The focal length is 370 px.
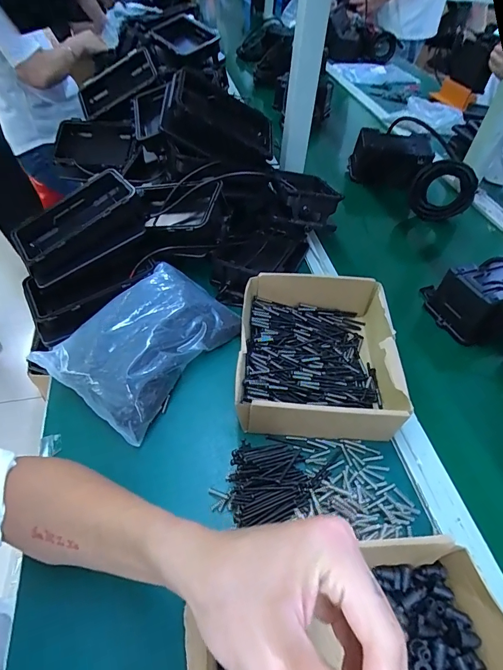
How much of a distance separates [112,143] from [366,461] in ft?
2.566

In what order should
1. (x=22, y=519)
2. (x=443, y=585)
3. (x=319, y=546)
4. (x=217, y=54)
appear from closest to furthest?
(x=319, y=546), (x=22, y=519), (x=443, y=585), (x=217, y=54)

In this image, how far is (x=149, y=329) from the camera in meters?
0.457

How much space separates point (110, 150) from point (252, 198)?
0.362 m

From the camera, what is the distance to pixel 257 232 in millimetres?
610

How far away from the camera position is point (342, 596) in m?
0.163

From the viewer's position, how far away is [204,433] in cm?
45.0

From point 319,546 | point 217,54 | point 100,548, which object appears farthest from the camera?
point 217,54

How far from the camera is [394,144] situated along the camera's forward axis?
78.4cm

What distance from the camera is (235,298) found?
56.8cm

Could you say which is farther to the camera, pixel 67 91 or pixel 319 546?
pixel 67 91

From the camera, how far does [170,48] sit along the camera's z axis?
2.555 ft

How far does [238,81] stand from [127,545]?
5.722 feet

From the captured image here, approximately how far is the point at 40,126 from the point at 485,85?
1451 millimetres

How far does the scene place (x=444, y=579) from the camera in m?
0.331

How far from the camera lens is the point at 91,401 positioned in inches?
17.14

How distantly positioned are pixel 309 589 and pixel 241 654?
1.53 inches

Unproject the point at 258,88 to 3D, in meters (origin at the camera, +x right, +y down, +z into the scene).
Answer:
(0.026, -0.840, 1.274)

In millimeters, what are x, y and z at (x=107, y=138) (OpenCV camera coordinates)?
(-307, -418, 795)

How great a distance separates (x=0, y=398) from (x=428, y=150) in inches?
58.07

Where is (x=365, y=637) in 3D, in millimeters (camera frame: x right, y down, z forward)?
(48, 126, 156)

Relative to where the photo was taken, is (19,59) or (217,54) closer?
(217,54)

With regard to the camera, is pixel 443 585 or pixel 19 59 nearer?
pixel 443 585
